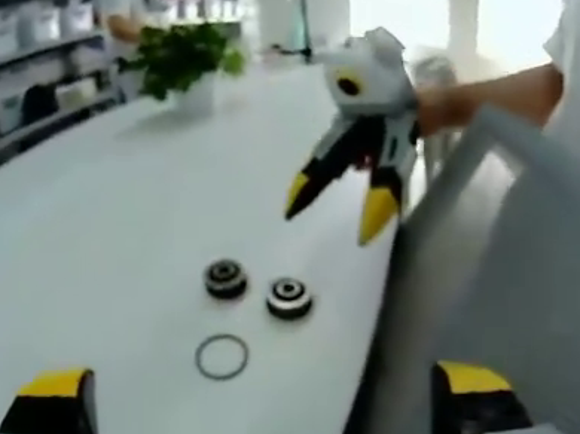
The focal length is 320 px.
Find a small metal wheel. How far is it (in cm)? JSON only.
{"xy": [287, 298], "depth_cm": 27.3}
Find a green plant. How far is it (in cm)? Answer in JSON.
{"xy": [176, 55], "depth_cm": 76.1}
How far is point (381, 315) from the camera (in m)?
0.296
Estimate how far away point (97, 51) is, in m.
2.415
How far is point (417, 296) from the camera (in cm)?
26.6
